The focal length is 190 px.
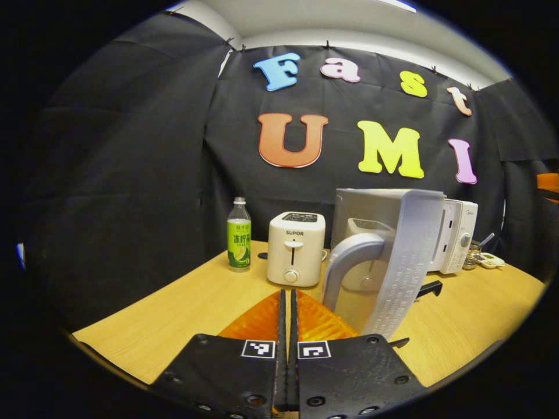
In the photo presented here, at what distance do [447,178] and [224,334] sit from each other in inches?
39.05

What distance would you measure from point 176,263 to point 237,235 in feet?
1.460

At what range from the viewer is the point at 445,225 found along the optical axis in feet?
1.031

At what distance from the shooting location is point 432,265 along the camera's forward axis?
0.341 metres

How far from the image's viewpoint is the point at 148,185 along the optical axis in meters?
0.536

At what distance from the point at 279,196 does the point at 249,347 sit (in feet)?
2.268

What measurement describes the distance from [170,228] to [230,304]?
0.485 meters

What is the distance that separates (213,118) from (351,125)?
2.037 ft

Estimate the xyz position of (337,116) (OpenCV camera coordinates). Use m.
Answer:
(0.249, -0.473, 0.706)

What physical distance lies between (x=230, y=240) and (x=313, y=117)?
666 millimetres

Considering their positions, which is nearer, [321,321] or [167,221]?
[321,321]

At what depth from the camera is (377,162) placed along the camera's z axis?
2.263ft

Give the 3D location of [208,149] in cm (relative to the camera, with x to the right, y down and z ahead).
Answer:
(-31.3, -29.4, 73.7)

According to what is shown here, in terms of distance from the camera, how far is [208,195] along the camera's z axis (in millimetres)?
760

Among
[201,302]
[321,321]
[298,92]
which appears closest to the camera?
[321,321]

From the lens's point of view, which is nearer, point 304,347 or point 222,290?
point 304,347

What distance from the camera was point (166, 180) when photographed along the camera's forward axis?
59.7 cm

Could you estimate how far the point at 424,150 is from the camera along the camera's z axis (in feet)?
2.072

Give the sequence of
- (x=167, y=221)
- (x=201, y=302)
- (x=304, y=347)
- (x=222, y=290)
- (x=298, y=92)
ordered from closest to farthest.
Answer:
(x=304, y=347) < (x=201, y=302) < (x=222, y=290) < (x=167, y=221) < (x=298, y=92)

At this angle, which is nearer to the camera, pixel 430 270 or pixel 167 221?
pixel 430 270

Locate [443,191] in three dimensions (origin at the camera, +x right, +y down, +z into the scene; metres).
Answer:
(0.750, -0.101, 0.605)

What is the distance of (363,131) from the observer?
69.3cm

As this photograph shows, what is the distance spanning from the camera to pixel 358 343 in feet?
0.194
